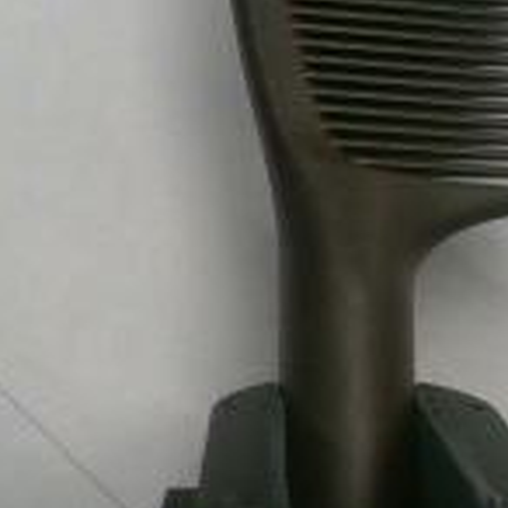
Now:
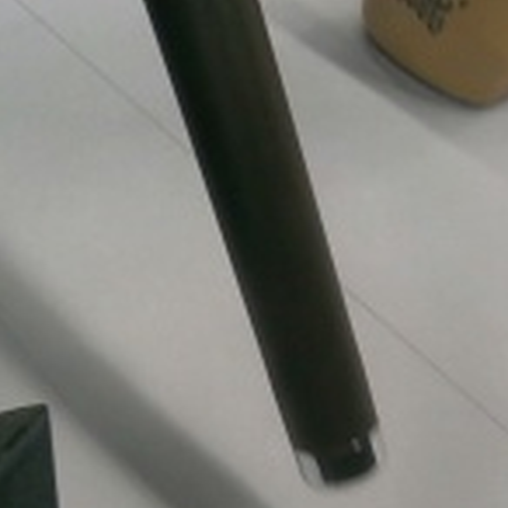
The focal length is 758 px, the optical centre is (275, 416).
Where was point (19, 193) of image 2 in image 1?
out of view
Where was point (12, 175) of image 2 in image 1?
out of view
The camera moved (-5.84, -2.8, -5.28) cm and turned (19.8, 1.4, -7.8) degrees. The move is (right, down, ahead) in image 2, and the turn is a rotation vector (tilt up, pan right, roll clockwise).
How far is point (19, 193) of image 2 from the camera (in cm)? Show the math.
Match in image 1: out of view, so can't triangulate
Estimated depth ≈ 25.9 cm
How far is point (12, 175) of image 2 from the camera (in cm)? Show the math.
Match in image 1: out of view, so can't triangulate
Estimated depth ≈ 26.3 cm
